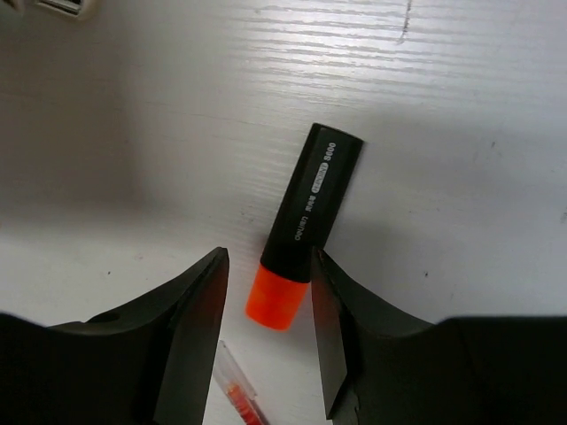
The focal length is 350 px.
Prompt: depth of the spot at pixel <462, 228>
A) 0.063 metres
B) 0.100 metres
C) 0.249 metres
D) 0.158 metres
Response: D) 0.158 metres

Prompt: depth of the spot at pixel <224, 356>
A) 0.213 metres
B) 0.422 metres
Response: A) 0.213 metres

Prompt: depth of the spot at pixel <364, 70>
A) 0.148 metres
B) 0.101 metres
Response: A) 0.148 metres

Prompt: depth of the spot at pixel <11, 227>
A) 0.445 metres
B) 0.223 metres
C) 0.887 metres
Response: B) 0.223 metres

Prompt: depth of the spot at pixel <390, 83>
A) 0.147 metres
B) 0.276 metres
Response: A) 0.147 metres

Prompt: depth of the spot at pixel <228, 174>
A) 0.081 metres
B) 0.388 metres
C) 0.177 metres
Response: C) 0.177 metres

